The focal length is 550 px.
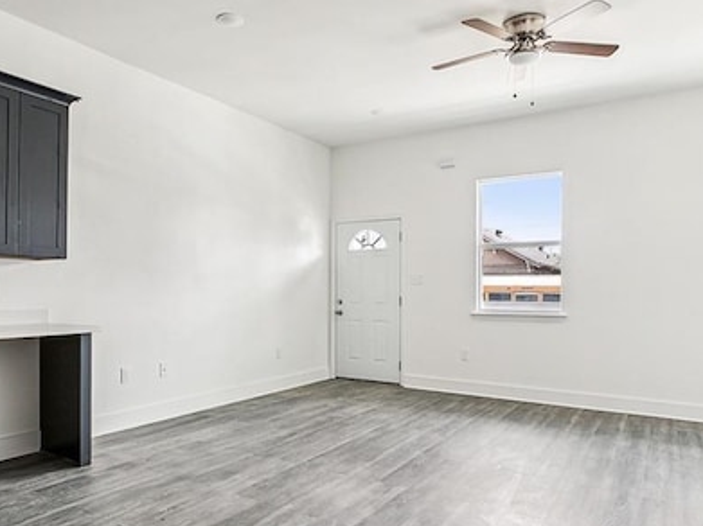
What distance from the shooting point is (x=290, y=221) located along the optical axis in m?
6.68

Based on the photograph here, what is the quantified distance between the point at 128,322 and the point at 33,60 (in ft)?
6.93

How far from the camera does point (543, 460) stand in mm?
3952

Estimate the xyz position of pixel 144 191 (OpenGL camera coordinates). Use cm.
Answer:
(-182, 63, -468)

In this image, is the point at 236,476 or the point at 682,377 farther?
the point at 682,377

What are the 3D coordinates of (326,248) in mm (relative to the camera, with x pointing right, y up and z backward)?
(-368, 182, -7383)

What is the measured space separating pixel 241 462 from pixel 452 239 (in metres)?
3.88

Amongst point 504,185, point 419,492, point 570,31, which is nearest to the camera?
point 419,492

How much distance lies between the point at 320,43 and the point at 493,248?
126 inches

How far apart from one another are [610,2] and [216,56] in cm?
284

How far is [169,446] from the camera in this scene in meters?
3.95

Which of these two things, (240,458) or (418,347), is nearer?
(240,458)

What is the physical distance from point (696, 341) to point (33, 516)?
5.61 m

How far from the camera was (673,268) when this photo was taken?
18.2 ft

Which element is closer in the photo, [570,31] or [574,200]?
[570,31]

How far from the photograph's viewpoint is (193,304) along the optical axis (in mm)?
5176

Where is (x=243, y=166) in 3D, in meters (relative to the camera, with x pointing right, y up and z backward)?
(-1.20, 1.05, -5.96)

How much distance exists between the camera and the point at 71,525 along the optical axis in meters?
2.56

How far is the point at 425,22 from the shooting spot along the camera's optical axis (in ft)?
13.3

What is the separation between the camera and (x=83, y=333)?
3.45 m

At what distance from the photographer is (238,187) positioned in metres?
5.86

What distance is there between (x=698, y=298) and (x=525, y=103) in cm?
248

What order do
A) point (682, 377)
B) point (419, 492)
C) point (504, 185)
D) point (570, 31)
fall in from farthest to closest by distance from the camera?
point (504, 185) > point (682, 377) > point (570, 31) > point (419, 492)
